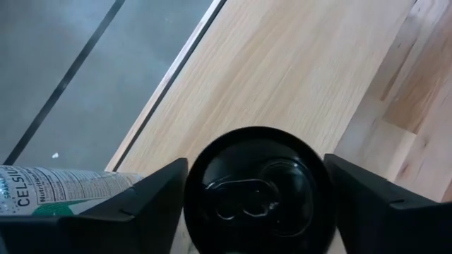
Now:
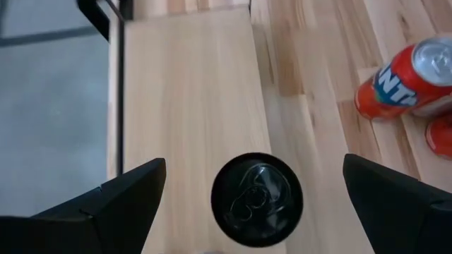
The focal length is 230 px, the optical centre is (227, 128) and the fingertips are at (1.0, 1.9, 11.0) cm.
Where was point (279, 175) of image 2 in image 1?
[311, 189]
